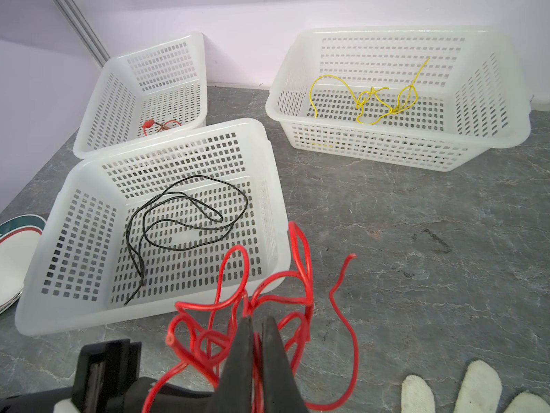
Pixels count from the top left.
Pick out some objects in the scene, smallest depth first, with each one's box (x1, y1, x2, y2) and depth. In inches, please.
white plastic basket: [15, 119, 290, 335], 14.3 in
white plastic basket: [266, 28, 530, 171], 15.4 in
yellow wire: [309, 57, 430, 125], 19.6 in
white plastic basket: [74, 32, 207, 159], 25.8 in

